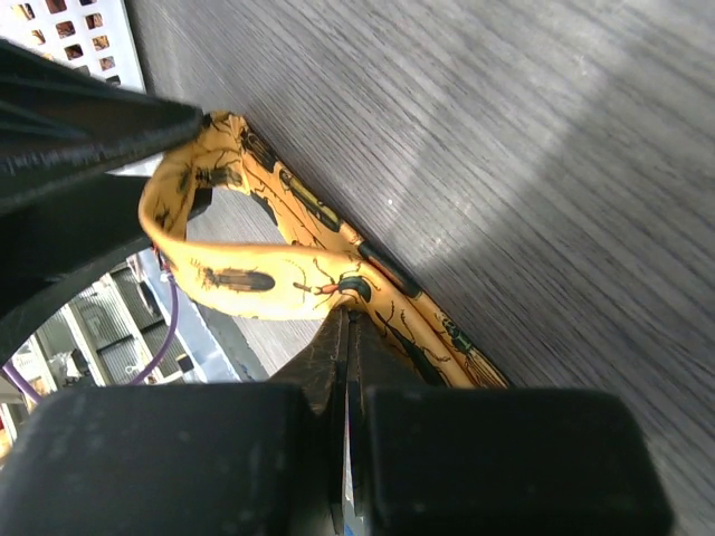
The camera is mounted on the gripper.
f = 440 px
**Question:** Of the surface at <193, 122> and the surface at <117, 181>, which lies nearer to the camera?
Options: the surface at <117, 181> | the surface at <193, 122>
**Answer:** the surface at <193, 122>

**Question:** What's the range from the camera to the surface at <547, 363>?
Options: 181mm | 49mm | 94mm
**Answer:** 94mm

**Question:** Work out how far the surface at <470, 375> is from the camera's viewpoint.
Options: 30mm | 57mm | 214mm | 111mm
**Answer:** 111mm

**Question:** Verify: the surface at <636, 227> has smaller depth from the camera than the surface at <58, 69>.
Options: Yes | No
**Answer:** Yes

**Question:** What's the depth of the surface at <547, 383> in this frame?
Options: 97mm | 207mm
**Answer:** 97mm

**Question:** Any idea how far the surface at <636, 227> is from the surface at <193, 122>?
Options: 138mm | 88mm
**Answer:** 138mm

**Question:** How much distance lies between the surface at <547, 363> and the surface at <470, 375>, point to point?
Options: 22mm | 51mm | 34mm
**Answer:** 22mm

